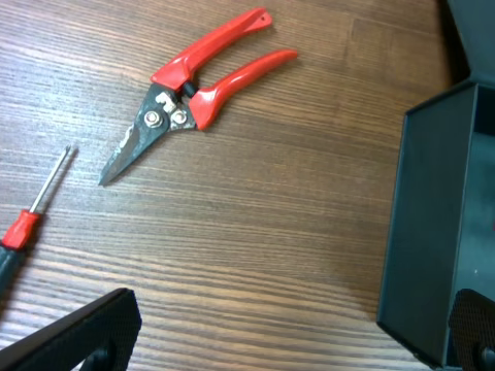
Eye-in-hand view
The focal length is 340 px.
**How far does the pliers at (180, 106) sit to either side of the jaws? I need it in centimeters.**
Left by 8.3 cm

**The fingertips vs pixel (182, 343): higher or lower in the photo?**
Higher

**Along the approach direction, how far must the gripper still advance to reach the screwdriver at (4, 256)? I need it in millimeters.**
97 mm

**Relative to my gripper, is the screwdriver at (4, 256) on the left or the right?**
Left

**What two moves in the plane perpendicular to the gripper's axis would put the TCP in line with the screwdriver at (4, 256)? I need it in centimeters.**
Left by 18.4 cm / down by 5.9 cm

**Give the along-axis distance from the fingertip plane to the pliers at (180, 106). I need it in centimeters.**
16.8 cm

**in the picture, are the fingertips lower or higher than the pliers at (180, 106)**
Lower

